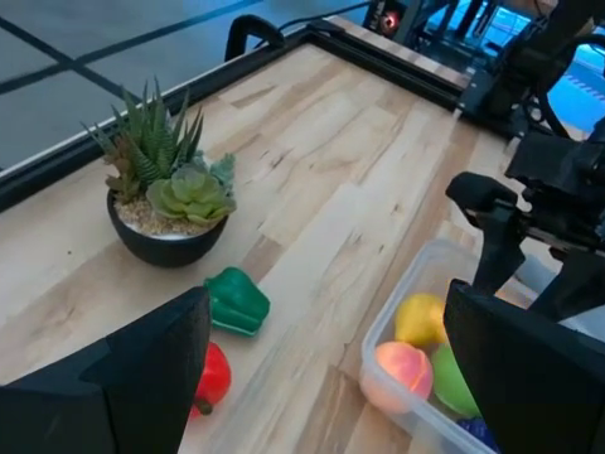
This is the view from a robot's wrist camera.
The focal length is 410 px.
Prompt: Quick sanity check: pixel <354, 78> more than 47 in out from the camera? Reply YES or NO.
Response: NO

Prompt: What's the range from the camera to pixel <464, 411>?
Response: 0.32 m

